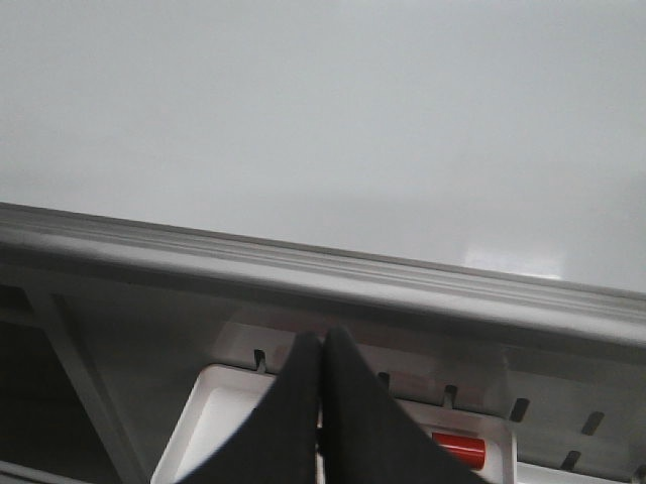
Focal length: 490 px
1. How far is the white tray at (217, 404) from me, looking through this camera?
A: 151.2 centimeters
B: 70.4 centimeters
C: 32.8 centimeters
C
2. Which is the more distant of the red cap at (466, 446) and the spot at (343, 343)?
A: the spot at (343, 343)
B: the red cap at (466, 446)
B
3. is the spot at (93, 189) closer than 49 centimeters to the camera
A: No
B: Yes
B
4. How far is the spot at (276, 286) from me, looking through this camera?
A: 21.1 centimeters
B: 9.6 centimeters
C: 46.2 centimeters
A
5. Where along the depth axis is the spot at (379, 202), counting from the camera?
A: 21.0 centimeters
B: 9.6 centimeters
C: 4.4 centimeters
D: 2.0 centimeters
A
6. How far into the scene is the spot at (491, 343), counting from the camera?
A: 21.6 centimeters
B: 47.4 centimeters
A
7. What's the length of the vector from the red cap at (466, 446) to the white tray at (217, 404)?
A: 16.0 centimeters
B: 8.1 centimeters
A
